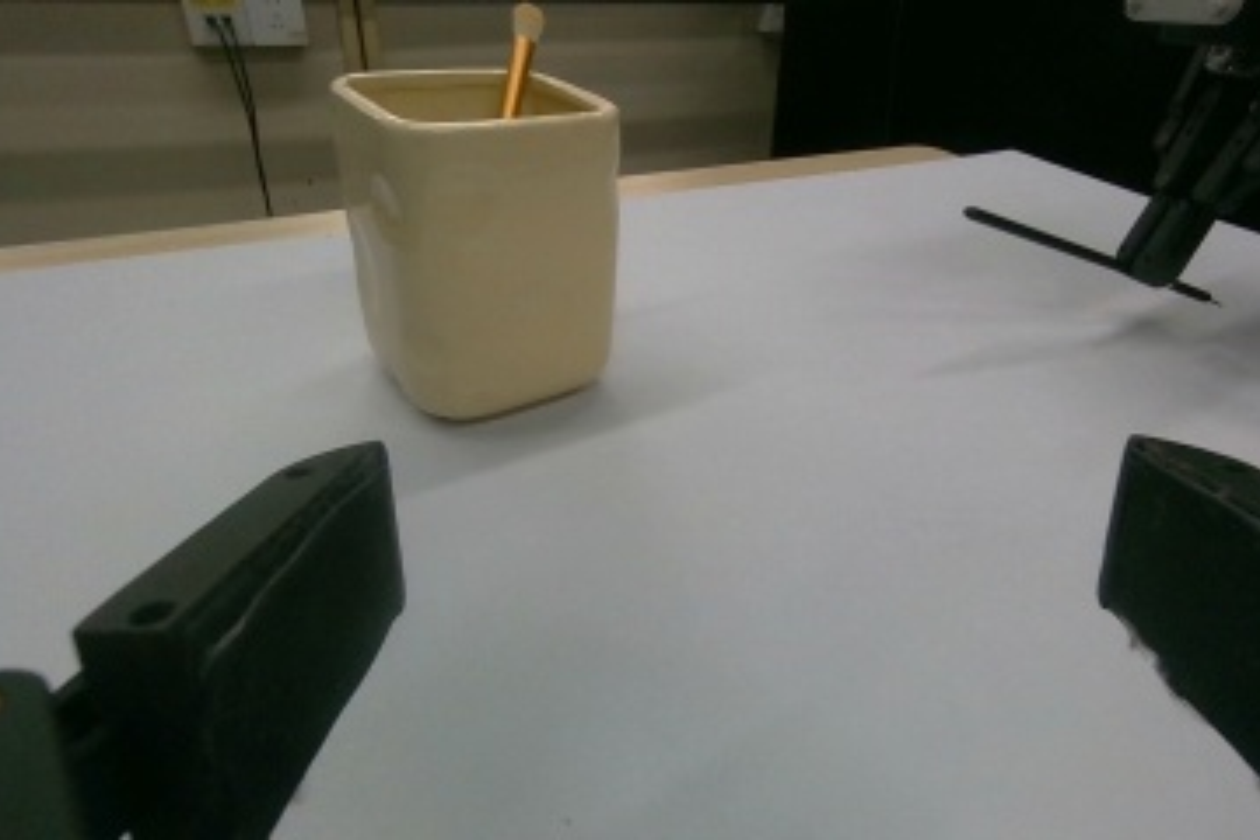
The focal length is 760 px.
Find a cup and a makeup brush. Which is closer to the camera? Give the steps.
Cup: pixel (481, 194), depth ≈ 23.8 cm
Makeup brush: pixel (519, 75), depth ≈ 29.5 cm
Depths: 23.8 < 29.5
Answer: cup
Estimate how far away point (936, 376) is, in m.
0.348
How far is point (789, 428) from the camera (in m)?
0.303
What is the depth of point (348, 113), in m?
0.246
